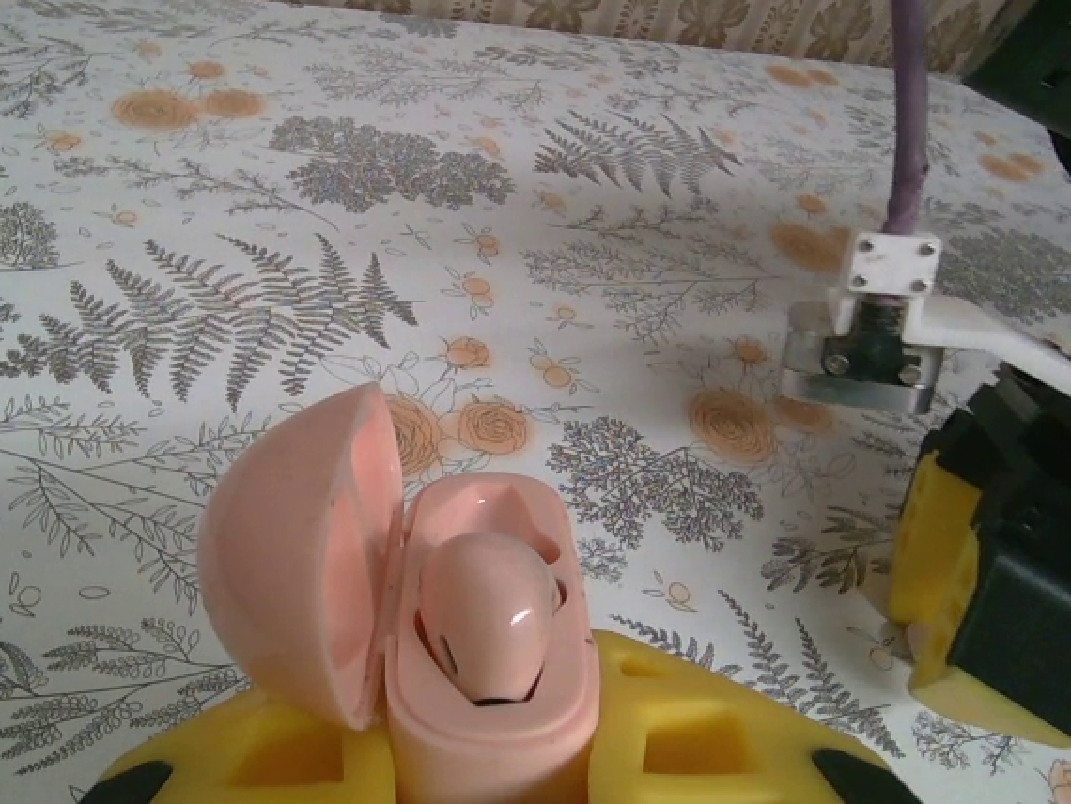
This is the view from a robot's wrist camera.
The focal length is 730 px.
Depth of the earbud from the viewer? approximately 7 centimeters
